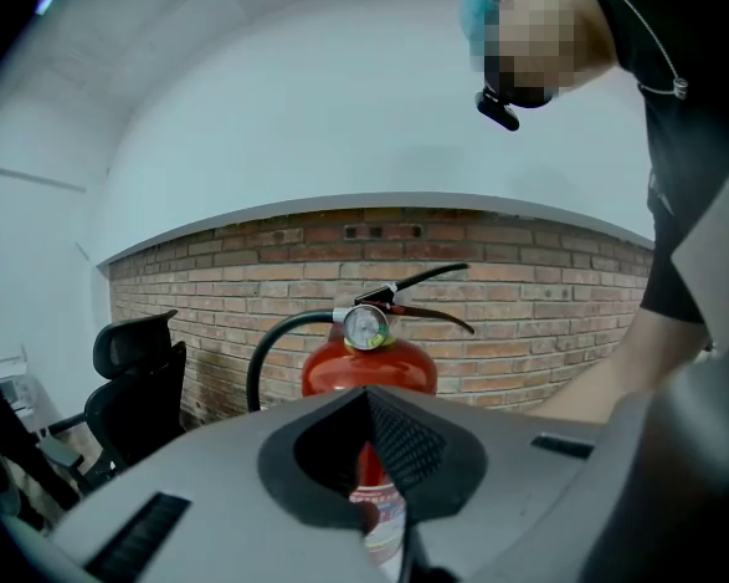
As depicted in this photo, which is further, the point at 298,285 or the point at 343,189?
the point at 298,285

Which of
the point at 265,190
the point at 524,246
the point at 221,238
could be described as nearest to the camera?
the point at 265,190

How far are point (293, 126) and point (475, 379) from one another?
36.29 inches

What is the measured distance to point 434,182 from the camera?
37.1cm

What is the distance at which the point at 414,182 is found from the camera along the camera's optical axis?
377 mm

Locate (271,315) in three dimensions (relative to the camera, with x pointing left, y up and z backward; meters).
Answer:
(0.316, -0.080, -0.595)

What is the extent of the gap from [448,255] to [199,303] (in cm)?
97.1

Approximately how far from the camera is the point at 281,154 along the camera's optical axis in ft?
1.35

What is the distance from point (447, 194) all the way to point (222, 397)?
1.09 meters

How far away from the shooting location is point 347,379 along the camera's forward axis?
14.4 cm

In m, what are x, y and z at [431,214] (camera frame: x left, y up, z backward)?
(-0.198, 0.228, -0.515)

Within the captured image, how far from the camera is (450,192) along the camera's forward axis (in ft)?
1.21

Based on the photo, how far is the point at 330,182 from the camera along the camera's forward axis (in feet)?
1.32

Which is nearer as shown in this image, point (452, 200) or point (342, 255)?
point (452, 200)

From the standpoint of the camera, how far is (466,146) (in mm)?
350

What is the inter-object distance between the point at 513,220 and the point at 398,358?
61.5cm

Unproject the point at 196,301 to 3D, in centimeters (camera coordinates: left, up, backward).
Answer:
(72.1, -4.2, -64.9)

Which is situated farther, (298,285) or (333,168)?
(298,285)

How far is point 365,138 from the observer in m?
0.38

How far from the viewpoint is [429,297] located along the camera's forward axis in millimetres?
526

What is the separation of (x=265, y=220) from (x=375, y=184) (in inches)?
16.59

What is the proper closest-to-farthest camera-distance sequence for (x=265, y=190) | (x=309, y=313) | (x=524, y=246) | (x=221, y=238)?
1. (x=309, y=313)
2. (x=265, y=190)
3. (x=524, y=246)
4. (x=221, y=238)

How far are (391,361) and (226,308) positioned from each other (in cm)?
72.9
